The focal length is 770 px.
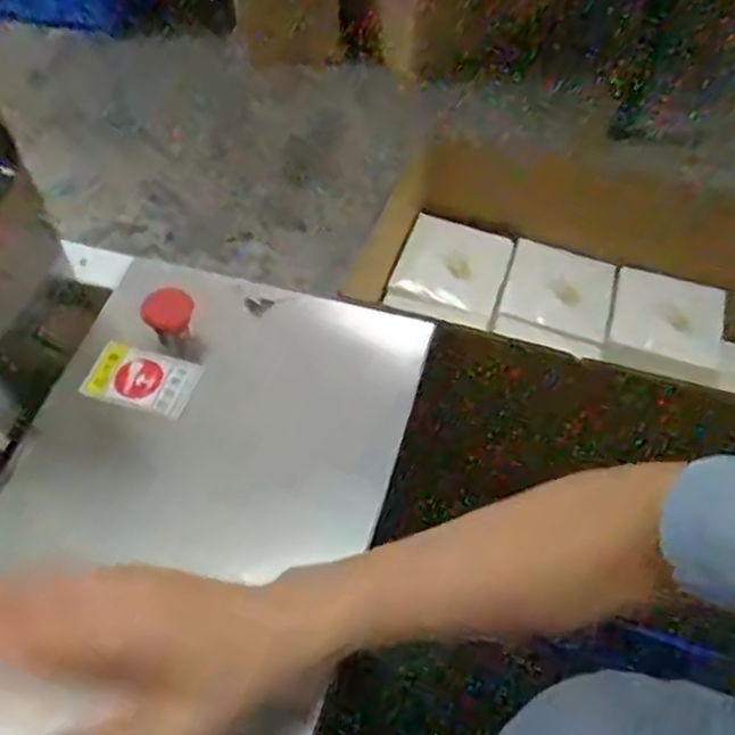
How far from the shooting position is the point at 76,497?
0.593 m

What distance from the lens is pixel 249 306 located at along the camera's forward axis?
0.630 meters

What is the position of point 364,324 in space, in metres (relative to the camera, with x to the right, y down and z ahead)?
(-0.002, -0.036, 0.642)

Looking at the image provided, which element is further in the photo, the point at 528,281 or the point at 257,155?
the point at 528,281

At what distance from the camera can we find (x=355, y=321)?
64.0cm

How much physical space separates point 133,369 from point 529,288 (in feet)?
1.493

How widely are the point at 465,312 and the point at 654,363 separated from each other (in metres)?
0.207

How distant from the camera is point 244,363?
2.101ft

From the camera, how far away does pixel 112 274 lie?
2.140 ft

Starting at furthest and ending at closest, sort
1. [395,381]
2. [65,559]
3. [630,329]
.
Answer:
[630,329]
[395,381]
[65,559]

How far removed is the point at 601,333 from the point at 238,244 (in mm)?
402

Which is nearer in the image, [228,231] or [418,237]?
[228,231]

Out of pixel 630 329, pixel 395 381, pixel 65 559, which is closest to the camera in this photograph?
pixel 65 559

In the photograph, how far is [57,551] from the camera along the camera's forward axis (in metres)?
0.581

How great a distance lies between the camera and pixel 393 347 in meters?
0.647

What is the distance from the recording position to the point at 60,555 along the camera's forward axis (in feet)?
1.909

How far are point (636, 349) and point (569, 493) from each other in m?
0.413

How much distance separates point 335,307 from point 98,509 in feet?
0.803

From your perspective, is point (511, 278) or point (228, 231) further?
point (511, 278)

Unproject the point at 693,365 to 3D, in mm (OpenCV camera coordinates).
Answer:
(341, -2, 807)

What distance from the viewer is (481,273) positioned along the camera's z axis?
2.840 ft

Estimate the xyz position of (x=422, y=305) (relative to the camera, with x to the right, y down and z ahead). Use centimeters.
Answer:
(6.1, -6.9, 85.6)

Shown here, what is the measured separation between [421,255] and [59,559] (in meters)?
0.470
